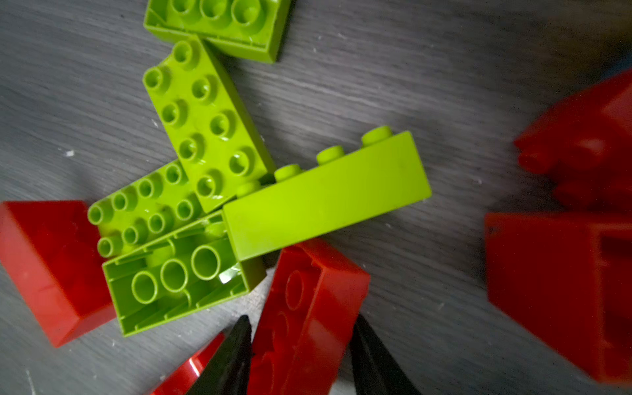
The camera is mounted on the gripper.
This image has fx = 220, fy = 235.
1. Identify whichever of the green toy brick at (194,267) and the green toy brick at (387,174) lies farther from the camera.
The green toy brick at (194,267).
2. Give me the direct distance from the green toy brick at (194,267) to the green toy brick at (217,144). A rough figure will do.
47 millimetres.
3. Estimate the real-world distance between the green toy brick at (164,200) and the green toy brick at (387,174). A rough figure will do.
98 millimetres.
